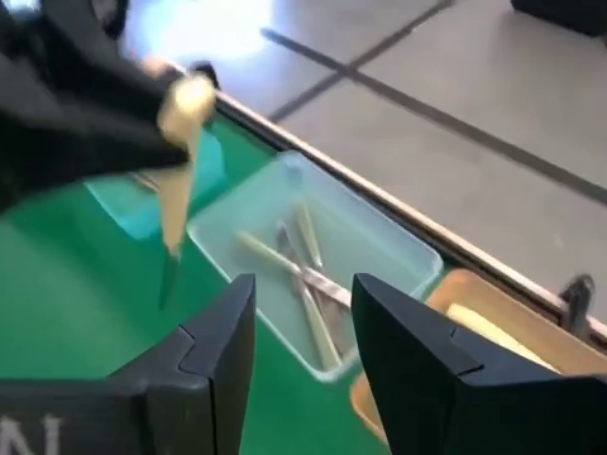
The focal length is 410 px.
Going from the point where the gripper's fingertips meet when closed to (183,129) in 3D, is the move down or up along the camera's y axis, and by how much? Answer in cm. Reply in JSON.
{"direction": "up", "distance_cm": 5.6}

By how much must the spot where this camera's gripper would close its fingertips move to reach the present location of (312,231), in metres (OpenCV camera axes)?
(0.009, -0.013, 0.450)

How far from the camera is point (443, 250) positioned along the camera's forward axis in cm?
51.4

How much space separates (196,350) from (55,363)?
1.741ft

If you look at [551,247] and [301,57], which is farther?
[301,57]

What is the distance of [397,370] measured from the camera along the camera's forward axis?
0.268ft

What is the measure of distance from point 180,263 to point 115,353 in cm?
13.9

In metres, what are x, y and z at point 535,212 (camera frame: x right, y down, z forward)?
(0.856, -0.054, 1.583)

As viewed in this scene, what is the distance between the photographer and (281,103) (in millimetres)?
2120

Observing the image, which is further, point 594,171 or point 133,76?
point 594,171

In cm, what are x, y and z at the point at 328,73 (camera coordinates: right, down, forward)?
(12.9, -82.9, 223.4)

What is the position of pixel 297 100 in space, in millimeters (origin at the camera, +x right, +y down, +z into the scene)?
(-33, -657, 2132)

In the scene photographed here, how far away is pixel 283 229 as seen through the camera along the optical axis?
570mm

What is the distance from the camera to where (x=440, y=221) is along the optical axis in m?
1.591

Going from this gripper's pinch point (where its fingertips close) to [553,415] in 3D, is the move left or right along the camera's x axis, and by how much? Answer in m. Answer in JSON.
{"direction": "right", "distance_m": 0.024}

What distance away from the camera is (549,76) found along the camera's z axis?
203.8cm

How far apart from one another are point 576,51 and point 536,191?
39.19 inches

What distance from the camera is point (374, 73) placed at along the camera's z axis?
2192 mm

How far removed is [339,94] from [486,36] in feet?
2.967

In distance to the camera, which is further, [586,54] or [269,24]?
[269,24]

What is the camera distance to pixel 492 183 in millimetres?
1682

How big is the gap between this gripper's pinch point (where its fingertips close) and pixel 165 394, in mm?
73

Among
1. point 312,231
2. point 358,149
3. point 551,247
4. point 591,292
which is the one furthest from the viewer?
point 358,149

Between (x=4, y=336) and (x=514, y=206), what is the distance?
64.16 inches

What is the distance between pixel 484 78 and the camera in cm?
208.1

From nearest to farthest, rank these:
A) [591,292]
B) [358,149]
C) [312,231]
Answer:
[591,292]
[312,231]
[358,149]

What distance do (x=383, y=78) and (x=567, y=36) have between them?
3.180 feet
